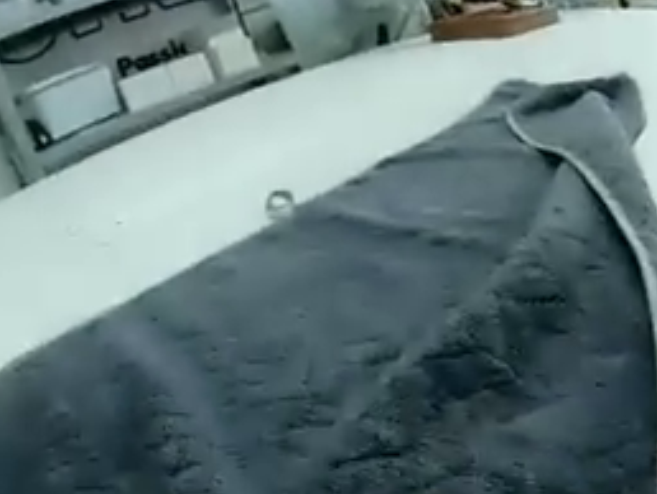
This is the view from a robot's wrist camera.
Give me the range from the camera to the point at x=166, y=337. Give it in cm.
26.3 centimeters
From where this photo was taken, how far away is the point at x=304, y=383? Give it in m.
0.208 meters
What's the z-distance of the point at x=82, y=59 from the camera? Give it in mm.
2420 millimeters
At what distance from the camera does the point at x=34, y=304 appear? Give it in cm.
36.9 centimeters
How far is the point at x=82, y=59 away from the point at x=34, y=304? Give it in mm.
2487 millimeters
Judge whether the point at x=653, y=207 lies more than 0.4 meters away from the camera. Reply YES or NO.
NO
